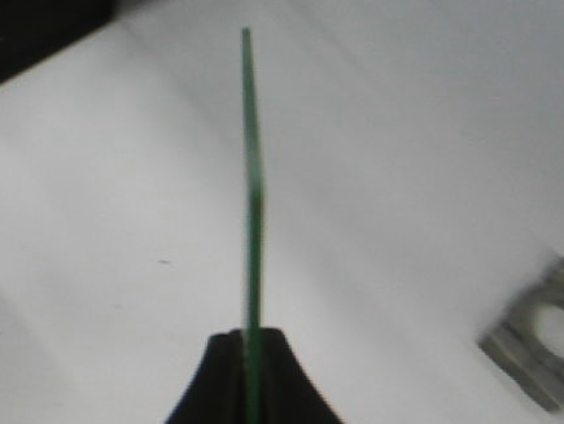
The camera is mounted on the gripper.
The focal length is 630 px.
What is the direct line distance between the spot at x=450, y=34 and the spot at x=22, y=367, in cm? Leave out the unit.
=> 24.7
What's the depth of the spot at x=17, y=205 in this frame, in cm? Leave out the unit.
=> 25.5
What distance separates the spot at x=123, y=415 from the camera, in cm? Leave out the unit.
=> 22.9
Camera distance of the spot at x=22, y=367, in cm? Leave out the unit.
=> 23.1
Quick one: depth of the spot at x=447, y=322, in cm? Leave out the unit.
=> 26.0
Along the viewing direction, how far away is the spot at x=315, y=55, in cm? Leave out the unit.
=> 30.5
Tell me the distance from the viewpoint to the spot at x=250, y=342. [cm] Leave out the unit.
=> 11.0
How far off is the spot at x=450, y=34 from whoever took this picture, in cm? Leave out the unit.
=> 32.0
